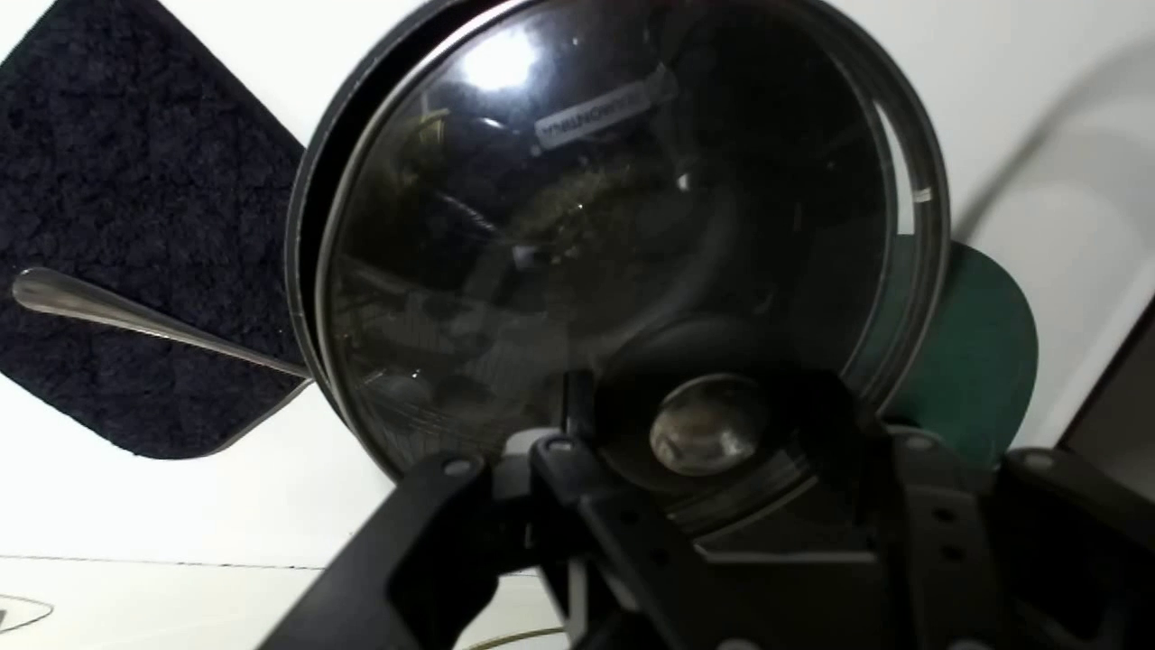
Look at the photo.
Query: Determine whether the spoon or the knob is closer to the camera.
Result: The knob.
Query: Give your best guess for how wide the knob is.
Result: 0.031 metres.
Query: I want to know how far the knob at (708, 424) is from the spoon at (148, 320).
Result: 0.252 metres.
